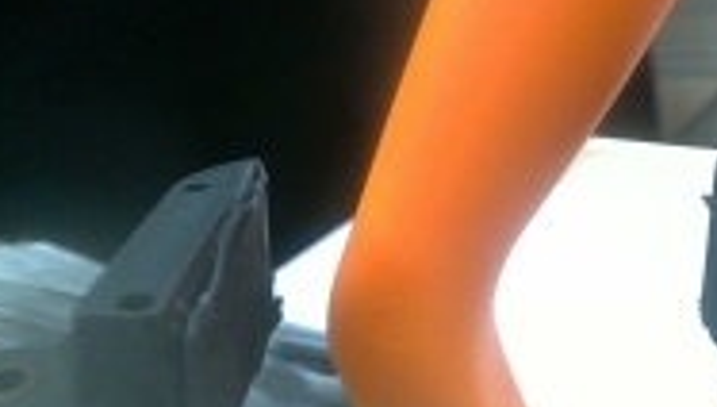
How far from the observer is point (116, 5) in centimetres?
114.9

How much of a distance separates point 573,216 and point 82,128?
2.612 ft

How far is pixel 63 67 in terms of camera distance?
43.50 inches

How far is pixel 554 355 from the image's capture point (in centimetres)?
38.9

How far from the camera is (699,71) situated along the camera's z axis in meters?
1.64

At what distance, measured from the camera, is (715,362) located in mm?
346

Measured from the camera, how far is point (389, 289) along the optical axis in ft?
0.28

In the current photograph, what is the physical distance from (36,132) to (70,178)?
72 mm

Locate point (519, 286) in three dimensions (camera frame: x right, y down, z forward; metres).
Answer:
(0.088, 0.045, 0.452)

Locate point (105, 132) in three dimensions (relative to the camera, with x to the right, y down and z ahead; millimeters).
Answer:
(-333, -95, 1129)

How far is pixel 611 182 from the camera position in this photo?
0.55m

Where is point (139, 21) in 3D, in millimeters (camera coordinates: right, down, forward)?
(-299, -252, 1163)

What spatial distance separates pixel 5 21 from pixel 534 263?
861mm

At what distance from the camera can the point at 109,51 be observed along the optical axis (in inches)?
44.73

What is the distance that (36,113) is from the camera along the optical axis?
108.5cm

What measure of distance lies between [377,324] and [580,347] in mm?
323
